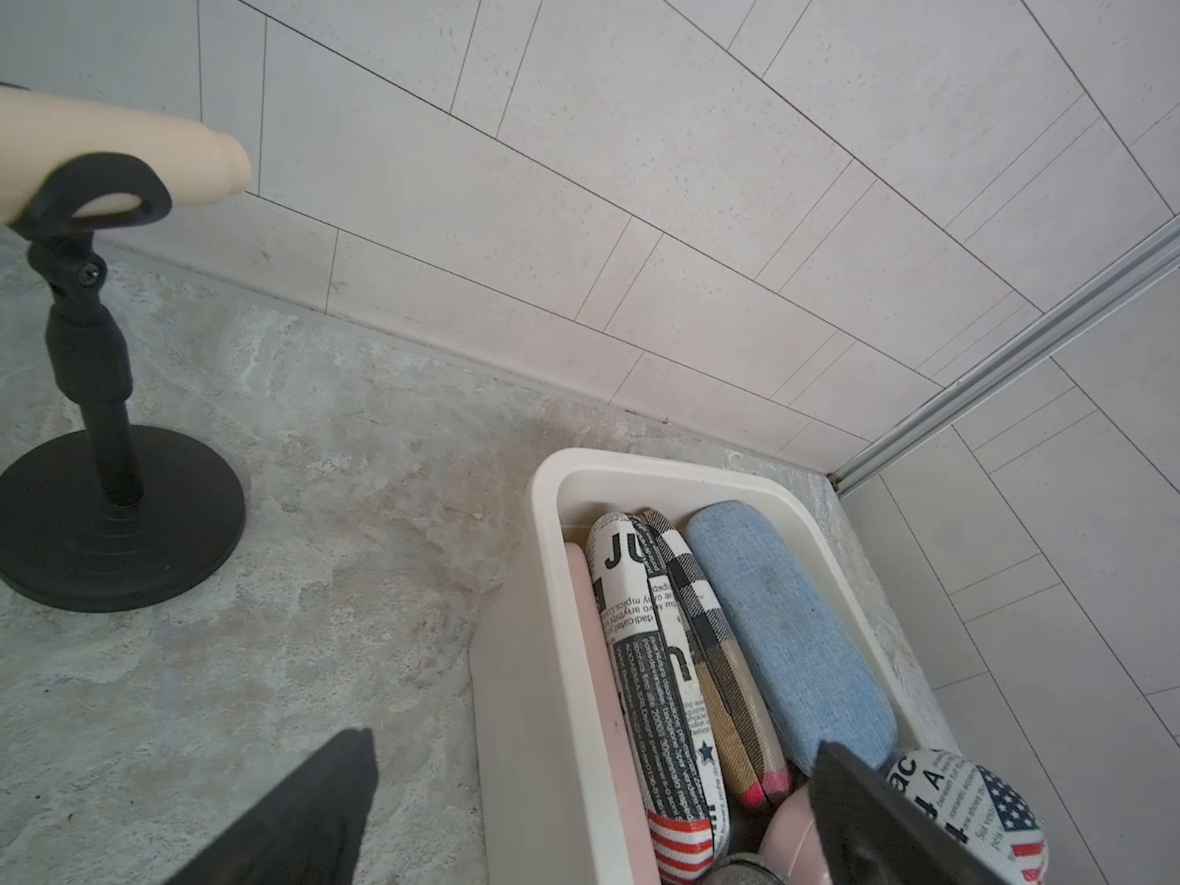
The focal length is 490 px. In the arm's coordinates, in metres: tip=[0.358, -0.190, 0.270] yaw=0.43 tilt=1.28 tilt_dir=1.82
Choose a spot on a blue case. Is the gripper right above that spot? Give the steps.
Blue case: at (784, 622)
Going straight down, the gripper lands at: (351, 884)
Offset right in the image ≈ 0.185 m
Offset up in the image ≈ 0.111 m
Image right, in the arm's axes = (cos(yaw), sin(yaw)) = (cos(0.43), sin(0.43)) = (0.909, 0.417)
Image up, in the arm's axes = (-sin(yaw), cos(yaw)) = (-0.417, 0.909)
Move = offset right × image right + offset up × image up = 0.185 × (0.909, 0.417) + 0.111 × (-0.417, 0.909) = (0.122, 0.178) m
Goal = tip + move = (0.358, -0.190) + (0.122, 0.178) = (0.480, -0.012) m
Distance to move = √(0.122² + 0.178²) = 0.216 m
Lined up (within 0.02 m)? 0.216 ≥ 0.02, so no
